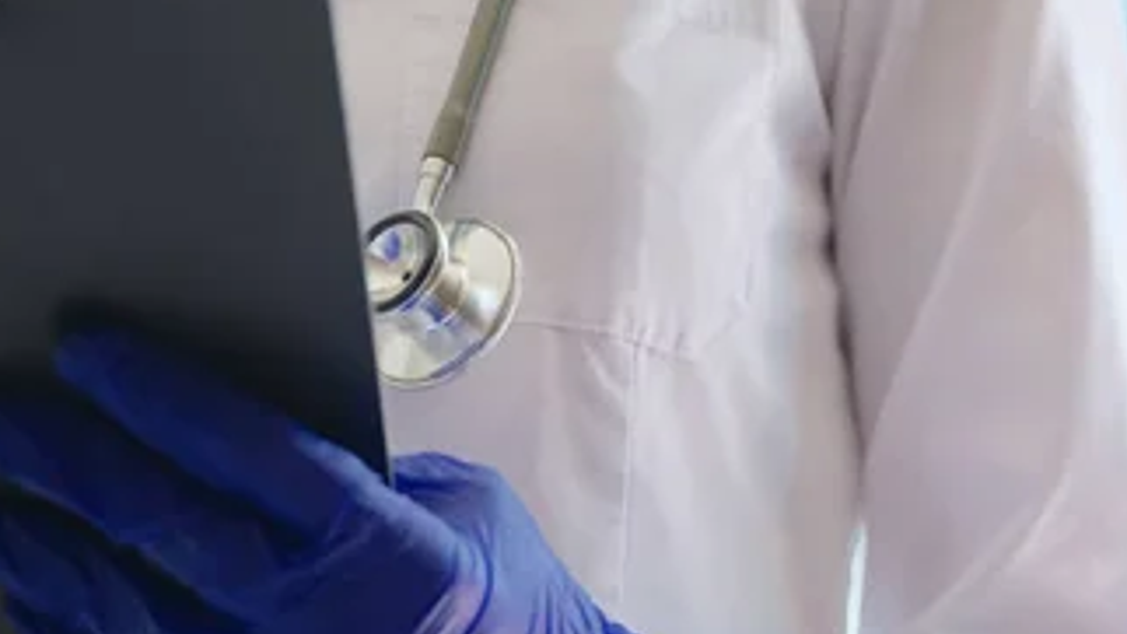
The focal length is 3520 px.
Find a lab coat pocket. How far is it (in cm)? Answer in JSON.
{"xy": [617, 124], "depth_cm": 107.5}
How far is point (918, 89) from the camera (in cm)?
111.9
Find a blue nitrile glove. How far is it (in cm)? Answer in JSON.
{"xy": [323, 625], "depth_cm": 85.2}
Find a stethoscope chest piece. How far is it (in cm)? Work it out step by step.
Position in the image: (435, 295)
Edge pixels: (411, 387), (456, 222)
Size in the image = sqrt((456 - 411)**2 + (387 - 222)**2) = 171 px
Physical size ~ 4.8 cm
Depth = focal length * physical size / size in the image = 3520 * 4.8 / 171 = 98.8 cm
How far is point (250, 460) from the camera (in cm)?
83.1
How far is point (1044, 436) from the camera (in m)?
1.07
